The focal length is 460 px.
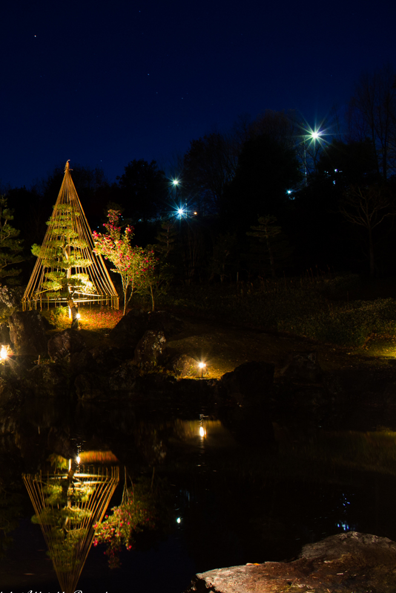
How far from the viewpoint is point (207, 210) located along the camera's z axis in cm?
2724

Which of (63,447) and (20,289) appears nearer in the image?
(63,447)

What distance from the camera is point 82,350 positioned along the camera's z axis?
34.9 ft

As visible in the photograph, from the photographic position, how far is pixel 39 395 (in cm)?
986

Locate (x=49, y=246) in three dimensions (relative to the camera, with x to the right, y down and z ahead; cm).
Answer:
(-423, -142, 1319)

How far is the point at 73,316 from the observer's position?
503 inches

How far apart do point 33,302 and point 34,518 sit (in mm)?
11099

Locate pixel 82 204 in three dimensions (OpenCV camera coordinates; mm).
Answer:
(-6400, -5141, 25616)

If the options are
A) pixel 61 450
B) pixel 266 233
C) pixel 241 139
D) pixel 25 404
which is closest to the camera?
pixel 61 450

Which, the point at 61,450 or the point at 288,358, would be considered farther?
the point at 288,358

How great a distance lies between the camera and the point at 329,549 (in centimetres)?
315

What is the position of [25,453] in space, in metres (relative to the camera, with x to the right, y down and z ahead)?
(-2.30, 2.08, 6.15)

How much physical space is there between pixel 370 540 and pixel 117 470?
316 cm

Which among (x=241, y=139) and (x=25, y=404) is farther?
(x=241, y=139)

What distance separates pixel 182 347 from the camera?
11.1 meters

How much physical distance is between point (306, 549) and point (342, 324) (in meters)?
10.7

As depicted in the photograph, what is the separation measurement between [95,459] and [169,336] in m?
6.21

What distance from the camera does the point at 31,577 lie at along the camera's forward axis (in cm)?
327

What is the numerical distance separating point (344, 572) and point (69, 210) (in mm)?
12084

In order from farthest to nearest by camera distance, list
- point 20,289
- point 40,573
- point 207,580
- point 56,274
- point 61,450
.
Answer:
point 20,289
point 56,274
point 61,450
point 40,573
point 207,580

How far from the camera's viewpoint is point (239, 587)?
2626mm

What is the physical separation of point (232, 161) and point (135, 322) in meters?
18.4

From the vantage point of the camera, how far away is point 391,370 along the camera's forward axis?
9.82 metres
